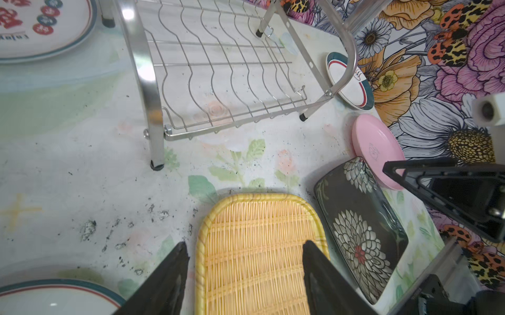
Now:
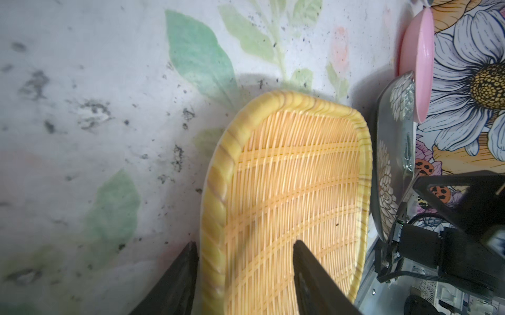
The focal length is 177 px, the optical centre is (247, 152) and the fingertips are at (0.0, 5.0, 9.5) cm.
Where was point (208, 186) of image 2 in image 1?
[198, 238]
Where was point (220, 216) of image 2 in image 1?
[202, 249]
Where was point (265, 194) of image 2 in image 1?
[232, 246]
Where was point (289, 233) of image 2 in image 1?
[257, 277]
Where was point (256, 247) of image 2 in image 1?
[229, 277]
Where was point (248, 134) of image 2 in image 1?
[214, 216]
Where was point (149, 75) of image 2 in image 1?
[181, 198]
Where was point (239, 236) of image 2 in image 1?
[215, 266]
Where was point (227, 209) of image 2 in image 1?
[207, 248]
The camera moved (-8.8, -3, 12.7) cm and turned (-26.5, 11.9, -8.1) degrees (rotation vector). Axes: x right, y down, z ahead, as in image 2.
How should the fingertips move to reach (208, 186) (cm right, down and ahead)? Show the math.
Match in image 1: (198, 238)
Lens distortion: small
Corrected for the turn = (198, 238) rotated by (26.5, -11.9, 8.1) degrees = (156, 143)
Shift in x = 156 - 208 = -52 px
Pixels from centre = 156 - 247 = -91 px
Depth = (focal length * move right - pixels from centre * move ahead) / shift = (177 * (-8.8) - (-91) * 12.7) / (-52) = (-1557.6 - (-1155.7)) / (-52) = -401.9 / (-52) = 7.7 cm
Right of the camera = (x - centre x) * depth / focal length = (208 - 247) * 7.7 / 177 = -1.7 cm
Down from the camera = (y - centre y) * depth / focal length = (186 - 152) * 7.7 / 177 = 1.5 cm
Offset = (right, down, depth) - fingertips = (-1.7, 1.5, 7.7) - (0.0, 5.0, 9.5) = (-1.7, -3.5, -1.8) cm
Between the fingers? no
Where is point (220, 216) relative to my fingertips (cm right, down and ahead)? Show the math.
Match in image 1: (202, 249)
Lens distortion: small, but non-square pixels can throw off triangulation
Depth: about 7.7 cm
Right of the camera: about -1.2 cm
Down from the camera: about 2.6 cm
Offset = (right, down, depth) - fingertips = (-1.2, 2.6, 7.7) - (0.0, 5.0, 9.5) = (-1.2, -2.4, -1.8) cm
Between the fingers? no
